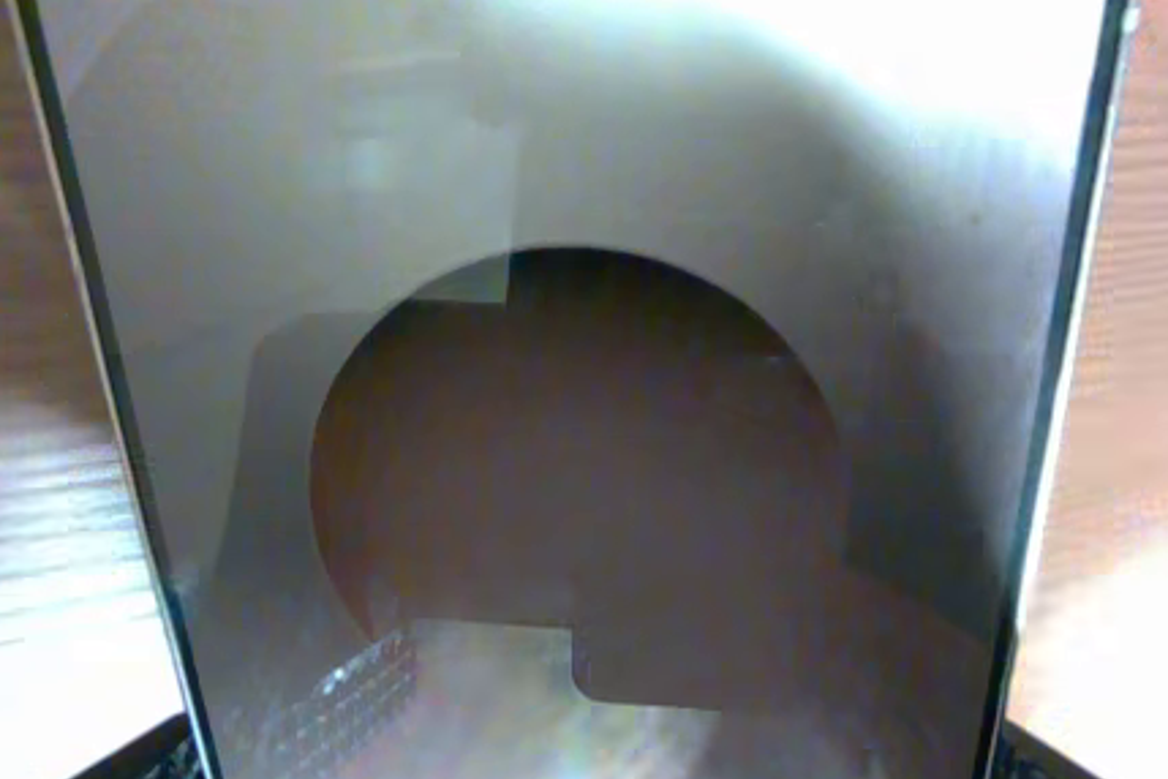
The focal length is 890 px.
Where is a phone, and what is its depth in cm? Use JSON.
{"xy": [581, 249], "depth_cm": 7.0}
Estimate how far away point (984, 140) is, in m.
0.066
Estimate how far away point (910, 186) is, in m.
0.067
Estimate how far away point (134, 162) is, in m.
0.069
